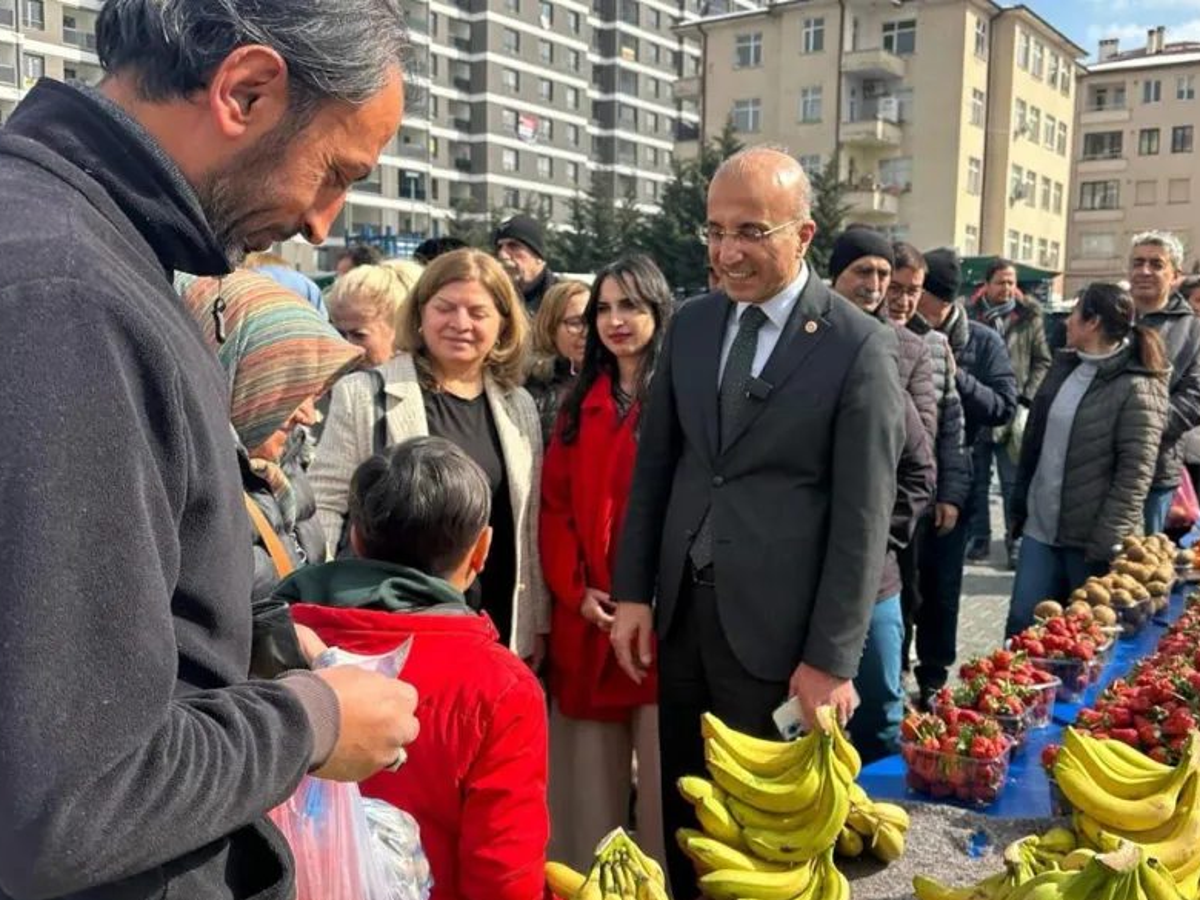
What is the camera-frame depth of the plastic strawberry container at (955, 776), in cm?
269.7
